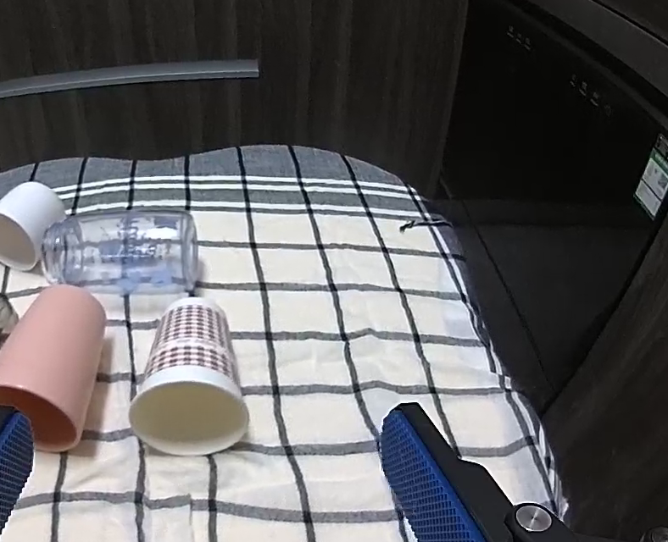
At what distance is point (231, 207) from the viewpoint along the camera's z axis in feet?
1.720

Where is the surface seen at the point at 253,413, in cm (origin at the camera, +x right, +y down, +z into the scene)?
(-5.4, 10.0, 35.5)

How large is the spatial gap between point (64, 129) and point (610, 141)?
1.005 meters

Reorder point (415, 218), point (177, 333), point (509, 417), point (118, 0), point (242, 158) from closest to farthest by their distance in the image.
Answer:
point (177, 333), point (509, 417), point (415, 218), point (242, 158), point (118, 0)

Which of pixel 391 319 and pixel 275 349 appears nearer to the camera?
pixel 275 349

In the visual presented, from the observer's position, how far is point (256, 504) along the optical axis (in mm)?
304

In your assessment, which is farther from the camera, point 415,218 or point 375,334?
point 415,218

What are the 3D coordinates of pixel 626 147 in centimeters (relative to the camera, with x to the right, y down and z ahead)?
(36.1, -14.2, 54.7)

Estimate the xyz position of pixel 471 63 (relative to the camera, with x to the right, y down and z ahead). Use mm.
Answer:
(284, -392, 938)

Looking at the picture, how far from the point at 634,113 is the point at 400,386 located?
0.429 m

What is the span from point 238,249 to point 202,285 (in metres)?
0.057

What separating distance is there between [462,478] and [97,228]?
370 mm

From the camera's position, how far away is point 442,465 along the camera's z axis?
9.7 cm

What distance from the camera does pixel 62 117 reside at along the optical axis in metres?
0.950

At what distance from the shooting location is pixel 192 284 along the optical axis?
0.419 metres

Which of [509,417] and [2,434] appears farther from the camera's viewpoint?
[509,417]

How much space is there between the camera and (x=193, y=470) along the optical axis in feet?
1.027

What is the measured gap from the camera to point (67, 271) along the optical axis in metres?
0.379

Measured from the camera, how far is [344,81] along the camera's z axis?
3.345 feet

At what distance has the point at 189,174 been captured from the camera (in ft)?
1.844

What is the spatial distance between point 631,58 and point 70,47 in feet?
3.100

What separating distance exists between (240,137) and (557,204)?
65.9 cm

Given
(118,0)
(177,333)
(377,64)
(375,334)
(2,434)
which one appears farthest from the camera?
(377,64)
